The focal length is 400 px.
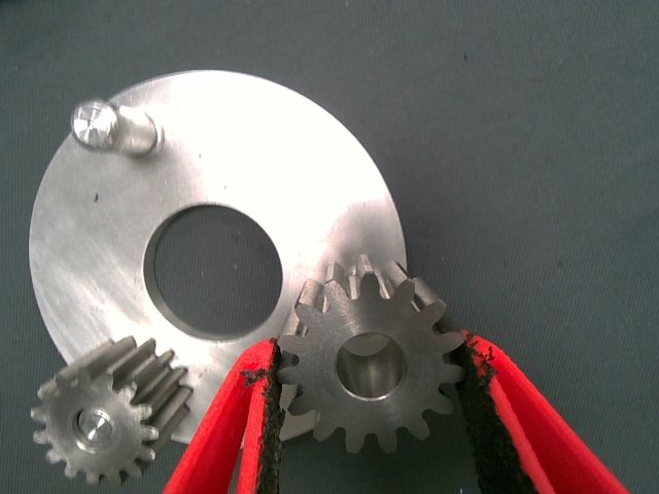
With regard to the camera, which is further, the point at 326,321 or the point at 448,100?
the point at 448,100

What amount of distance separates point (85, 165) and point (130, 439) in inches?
3.63

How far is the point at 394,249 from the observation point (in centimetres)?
13.4

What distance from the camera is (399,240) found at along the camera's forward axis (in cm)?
13.4

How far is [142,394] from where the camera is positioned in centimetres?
12.5

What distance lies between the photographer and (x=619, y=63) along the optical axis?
128 millimetres

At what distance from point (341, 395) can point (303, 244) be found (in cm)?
6.2

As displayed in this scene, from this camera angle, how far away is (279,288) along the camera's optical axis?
0.15m

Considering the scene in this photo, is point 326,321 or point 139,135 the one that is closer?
point 326,321

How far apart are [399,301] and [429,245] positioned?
0.06 m

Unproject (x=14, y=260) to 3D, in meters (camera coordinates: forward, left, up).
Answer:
(0.151, 0.122, -0.002)

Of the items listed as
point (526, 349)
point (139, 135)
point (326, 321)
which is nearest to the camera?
point (326, 321)

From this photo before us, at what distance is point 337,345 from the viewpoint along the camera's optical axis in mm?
84

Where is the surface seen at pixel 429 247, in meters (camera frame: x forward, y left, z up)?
(0.140, -0.034, 0.002)

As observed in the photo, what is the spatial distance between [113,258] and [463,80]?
0.446 ft

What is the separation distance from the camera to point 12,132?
14.3 cm

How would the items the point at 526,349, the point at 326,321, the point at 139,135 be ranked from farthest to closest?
1. the point at 526,349
2. the point at 139,135
3. the point at 326,321

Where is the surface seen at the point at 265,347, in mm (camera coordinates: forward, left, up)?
(86, 15, -20)

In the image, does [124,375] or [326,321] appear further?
[124,375]

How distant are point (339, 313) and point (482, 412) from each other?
3.4cm

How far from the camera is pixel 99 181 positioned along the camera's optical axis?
13.6 centimetres

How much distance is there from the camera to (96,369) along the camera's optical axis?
0.12m

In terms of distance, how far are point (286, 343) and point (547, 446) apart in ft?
0.17
